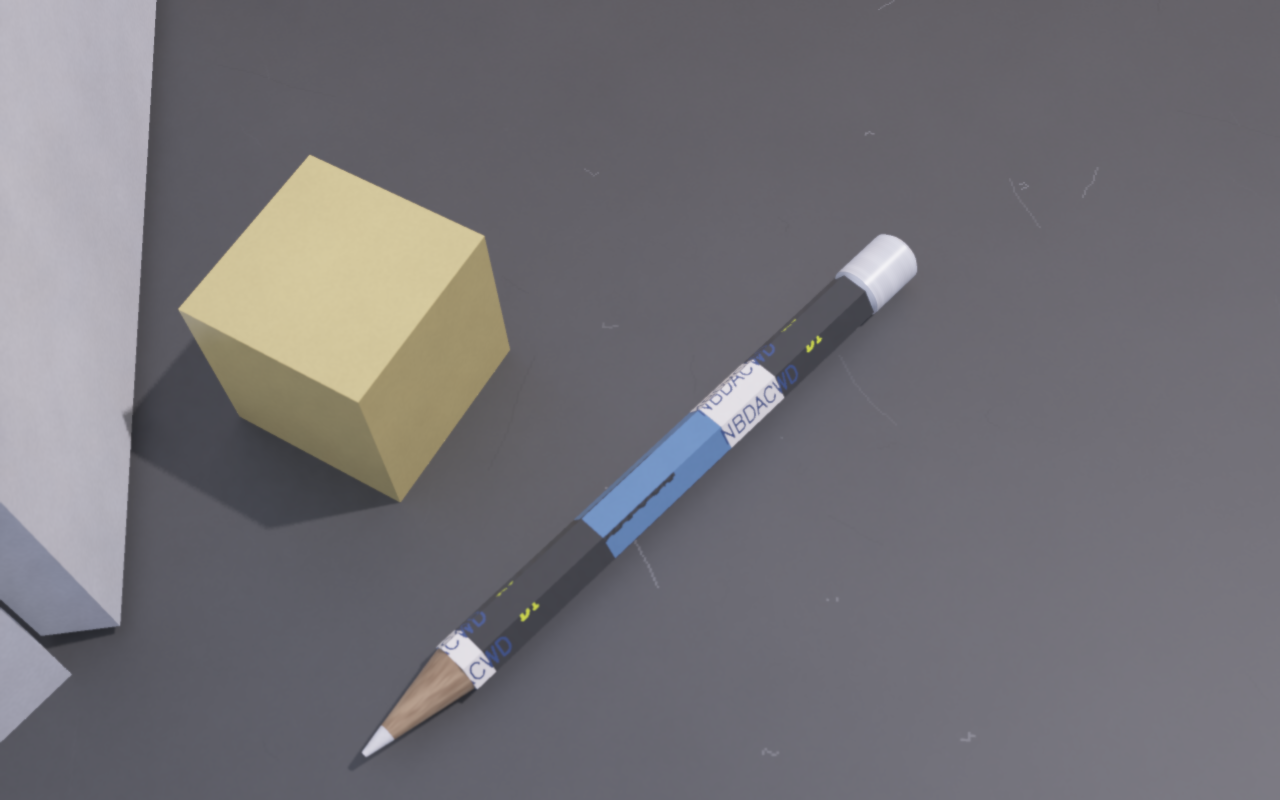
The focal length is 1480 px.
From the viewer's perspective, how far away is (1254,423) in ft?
0.910

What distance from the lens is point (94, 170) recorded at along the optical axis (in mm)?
281

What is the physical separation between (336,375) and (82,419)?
4.8 cm

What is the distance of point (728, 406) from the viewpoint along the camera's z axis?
0.893 feet

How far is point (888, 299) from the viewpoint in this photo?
0.289 m

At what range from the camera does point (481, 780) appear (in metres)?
0.250

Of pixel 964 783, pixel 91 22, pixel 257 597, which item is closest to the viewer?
pixel 964 783

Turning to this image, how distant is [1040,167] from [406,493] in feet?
0.481

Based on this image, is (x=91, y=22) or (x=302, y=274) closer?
(x=302, y=274)

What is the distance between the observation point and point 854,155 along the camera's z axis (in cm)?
31.2

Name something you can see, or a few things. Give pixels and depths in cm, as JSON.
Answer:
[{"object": "pencil", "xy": [650, 486], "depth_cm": 26.5}]

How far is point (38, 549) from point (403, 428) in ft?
0.208

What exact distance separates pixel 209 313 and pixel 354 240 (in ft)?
0.091

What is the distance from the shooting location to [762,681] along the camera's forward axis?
0.842 ft

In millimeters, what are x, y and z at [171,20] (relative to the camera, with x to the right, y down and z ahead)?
(-107, -87, 340)

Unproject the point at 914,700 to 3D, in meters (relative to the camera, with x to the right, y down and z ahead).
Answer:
(0.047, 0.051, 0.254)

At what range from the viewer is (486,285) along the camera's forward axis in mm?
269
